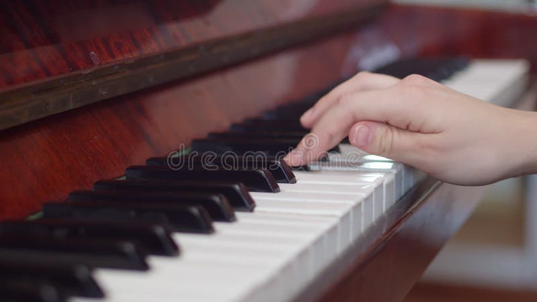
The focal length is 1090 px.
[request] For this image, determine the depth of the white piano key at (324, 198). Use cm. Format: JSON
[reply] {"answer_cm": 49.3}
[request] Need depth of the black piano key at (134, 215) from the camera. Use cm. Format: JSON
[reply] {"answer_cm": 45.0}
